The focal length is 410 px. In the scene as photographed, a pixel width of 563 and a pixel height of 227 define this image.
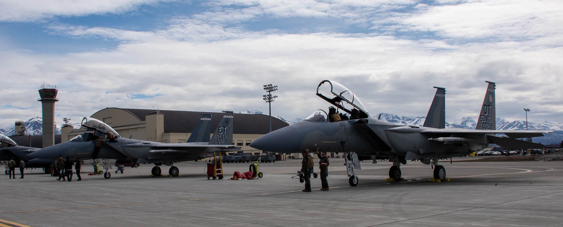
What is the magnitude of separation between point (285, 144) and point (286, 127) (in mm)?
595

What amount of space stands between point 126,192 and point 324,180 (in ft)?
20.8

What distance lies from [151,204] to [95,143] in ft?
46.6

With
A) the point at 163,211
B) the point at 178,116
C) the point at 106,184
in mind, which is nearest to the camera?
the point at 163,211

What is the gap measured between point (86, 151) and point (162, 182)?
6.69 meters

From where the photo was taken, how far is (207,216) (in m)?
7.66

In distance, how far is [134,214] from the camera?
8000 millimetres

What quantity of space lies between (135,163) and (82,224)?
58.2ft

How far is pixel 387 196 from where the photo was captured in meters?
10.6

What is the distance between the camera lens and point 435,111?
61.7 ft

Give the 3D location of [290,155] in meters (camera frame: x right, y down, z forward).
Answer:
(1.61, 7.61, 74.88)

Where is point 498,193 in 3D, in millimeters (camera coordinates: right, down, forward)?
(5558, 2059, 10586)

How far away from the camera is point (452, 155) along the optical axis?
53.6 feet

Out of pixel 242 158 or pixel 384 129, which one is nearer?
pixel 384 129

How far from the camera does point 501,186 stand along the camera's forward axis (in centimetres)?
1273

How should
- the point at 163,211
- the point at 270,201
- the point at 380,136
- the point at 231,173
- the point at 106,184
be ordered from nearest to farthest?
the point at 163,211, the point at 270,201, the point at 380,136, the point at 106,184, the point at 231,173

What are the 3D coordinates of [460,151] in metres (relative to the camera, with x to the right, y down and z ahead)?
(7.05, 1.51, 16.23)

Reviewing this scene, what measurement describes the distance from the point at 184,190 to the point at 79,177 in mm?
9262

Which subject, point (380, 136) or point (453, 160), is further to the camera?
point (453, 160)

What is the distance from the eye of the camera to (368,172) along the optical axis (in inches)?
963

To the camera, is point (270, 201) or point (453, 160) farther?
point (453, 160)

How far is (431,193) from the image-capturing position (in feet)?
36.7

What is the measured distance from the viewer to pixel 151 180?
19875 millimetres
